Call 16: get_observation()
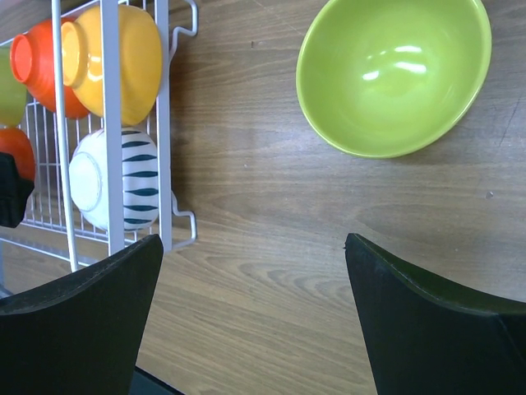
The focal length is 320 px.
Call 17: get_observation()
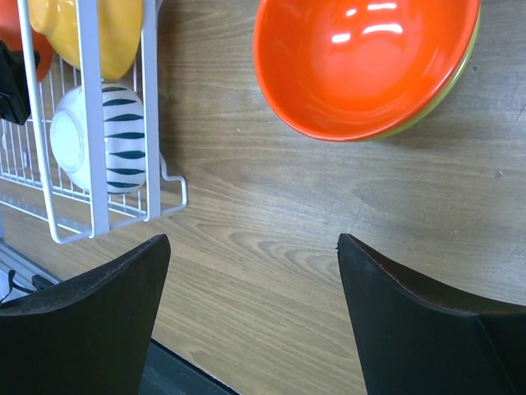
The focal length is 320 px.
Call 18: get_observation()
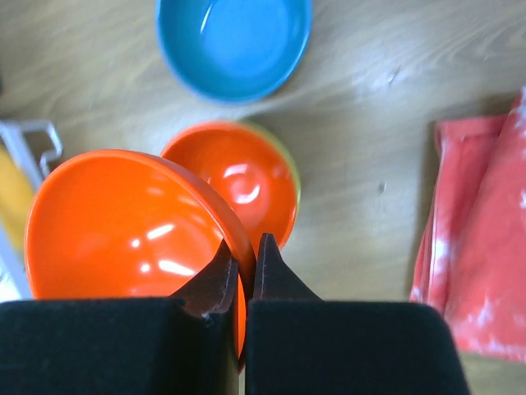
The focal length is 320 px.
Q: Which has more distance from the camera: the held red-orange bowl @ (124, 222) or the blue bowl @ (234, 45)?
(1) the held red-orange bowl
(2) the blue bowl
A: (2)
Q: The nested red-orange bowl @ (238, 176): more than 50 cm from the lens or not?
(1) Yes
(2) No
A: (2)
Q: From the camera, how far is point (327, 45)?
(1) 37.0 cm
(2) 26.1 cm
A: (2)
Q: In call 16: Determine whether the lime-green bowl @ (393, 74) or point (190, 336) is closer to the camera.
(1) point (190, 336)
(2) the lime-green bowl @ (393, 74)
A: (2)
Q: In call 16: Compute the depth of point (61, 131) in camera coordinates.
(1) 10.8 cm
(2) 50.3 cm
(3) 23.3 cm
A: (3)
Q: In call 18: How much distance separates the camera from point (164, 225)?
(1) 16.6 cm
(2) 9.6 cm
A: (1)
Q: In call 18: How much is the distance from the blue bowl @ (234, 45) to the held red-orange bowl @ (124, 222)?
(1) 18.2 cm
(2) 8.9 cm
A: (1)
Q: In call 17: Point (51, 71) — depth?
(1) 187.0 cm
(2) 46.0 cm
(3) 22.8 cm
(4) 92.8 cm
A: (2)
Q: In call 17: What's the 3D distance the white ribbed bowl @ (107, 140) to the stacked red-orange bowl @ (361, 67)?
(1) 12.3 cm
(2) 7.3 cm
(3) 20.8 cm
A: (3)
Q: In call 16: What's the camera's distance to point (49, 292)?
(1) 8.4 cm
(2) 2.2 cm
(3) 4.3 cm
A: (1)
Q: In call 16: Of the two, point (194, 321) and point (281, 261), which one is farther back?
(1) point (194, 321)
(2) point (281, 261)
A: (1)
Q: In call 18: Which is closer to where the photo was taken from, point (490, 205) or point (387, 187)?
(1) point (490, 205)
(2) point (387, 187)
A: (1)
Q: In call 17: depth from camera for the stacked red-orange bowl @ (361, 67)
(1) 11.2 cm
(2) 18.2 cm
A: (2)
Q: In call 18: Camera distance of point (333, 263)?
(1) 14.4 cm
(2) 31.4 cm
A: (2)
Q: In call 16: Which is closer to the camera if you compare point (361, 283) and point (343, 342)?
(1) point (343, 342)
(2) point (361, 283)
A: (2)
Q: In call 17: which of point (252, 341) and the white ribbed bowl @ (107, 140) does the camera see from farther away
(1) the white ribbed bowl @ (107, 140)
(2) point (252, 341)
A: (2)
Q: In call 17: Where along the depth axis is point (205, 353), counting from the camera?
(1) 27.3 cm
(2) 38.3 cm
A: (2)
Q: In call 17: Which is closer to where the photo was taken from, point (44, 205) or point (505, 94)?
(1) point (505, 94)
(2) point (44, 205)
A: (1)
